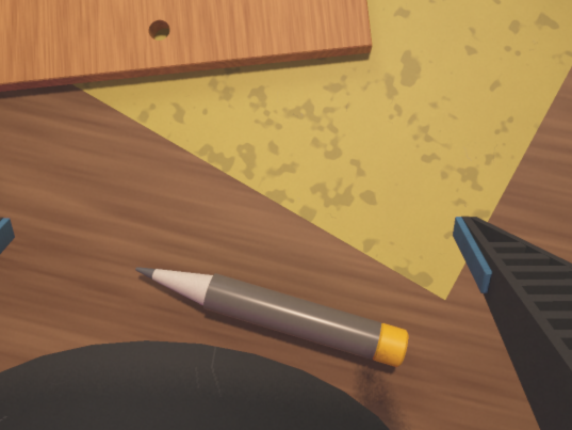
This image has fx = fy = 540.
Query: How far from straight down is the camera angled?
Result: roughly 6°
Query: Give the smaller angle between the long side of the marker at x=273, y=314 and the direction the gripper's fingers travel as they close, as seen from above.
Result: roughly 16°
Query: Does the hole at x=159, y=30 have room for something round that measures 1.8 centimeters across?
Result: no
